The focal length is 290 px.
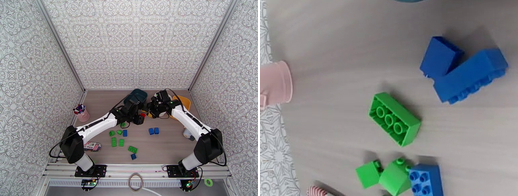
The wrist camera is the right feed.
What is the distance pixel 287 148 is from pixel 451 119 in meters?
0.569

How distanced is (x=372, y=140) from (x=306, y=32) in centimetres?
22.8

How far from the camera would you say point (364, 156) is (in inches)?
16.30

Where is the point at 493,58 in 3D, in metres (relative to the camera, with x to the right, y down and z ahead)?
(0.083, -0.034, 0.216)

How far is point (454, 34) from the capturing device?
26.5 centimetres

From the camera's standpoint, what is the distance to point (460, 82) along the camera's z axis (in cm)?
23.5

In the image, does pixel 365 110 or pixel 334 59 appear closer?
pixel 365 110

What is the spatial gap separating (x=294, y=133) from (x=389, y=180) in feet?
1.104

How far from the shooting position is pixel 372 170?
1.249 feet

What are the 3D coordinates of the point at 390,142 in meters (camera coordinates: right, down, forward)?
(0.001, 0.057, 0.365)

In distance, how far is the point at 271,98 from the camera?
0.524 m

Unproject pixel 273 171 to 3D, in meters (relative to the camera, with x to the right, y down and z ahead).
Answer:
(-0.313, 0.190, 0.698)

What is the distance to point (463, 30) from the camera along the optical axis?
25.7 cm

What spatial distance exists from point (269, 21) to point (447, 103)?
0.503m

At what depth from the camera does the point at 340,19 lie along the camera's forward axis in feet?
1.301

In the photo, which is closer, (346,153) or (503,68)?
(503,68)

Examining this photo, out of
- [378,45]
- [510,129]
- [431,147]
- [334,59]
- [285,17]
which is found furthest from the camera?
[285,17]

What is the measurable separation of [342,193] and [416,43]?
31.8 centimetres

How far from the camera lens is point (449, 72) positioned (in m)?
0.265

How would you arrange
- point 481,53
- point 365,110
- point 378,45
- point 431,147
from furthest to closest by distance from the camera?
1. point 365,110
2. point 378,45
3. point 431,147
4. point 481,53

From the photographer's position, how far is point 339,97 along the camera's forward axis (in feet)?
1.427

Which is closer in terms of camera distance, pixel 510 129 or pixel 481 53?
pixel 481 53

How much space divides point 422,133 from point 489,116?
0.092 metres
